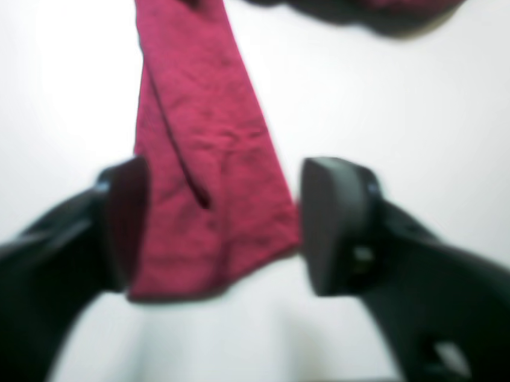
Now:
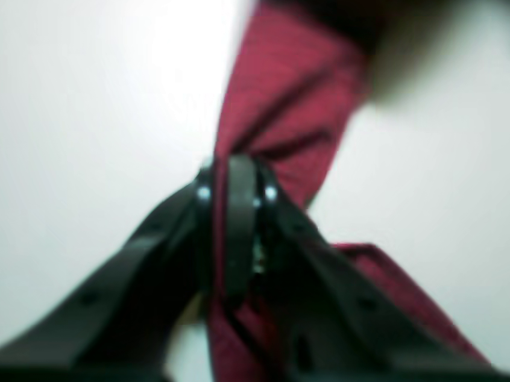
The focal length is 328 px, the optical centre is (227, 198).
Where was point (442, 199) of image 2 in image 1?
[132, 67]
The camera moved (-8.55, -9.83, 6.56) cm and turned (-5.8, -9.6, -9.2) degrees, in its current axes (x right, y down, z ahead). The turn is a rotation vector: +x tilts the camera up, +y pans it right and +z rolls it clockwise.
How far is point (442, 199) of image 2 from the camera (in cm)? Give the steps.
Match in image 1: (132, 67)
Lens distortion: small
Corrected for the turn = (132, 67) rotated by (5.8, 9.6, 9.2) degrees = (211, 22)
Disparity in x = 211 - 442 = -231 px
Pixels from centre = 211 - 227 = -16 px
Depth = (focal length * move right - pixels from centre * move ahead) / disparity = (328 * (-8.55) - (-16) * 6.56) / (-231) = (-2804.4 - (-104.96)) / (-231) = -2699.44 / (-231) = 11.7 cm
